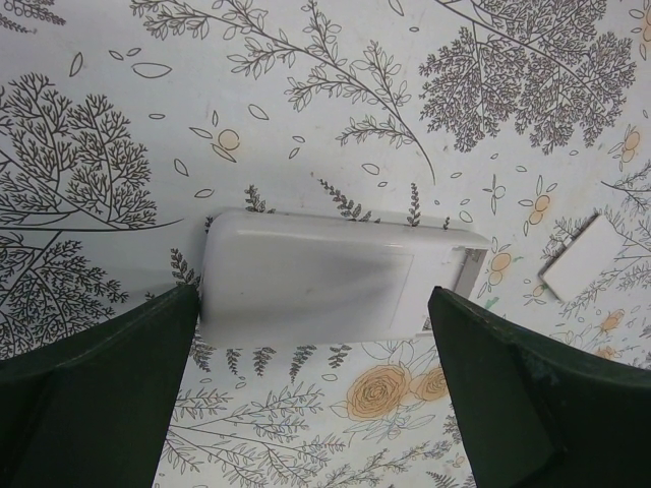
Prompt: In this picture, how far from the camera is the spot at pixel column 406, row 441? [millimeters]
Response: 253 millimeters

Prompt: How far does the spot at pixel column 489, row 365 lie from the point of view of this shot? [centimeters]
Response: 9.8 centimeters

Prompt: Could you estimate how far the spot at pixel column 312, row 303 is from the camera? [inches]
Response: 6.3 inches

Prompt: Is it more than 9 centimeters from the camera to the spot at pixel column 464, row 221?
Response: Yep

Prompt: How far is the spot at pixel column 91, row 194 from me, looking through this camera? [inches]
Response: 5.2 inches

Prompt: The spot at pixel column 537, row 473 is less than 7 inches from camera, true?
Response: Yep

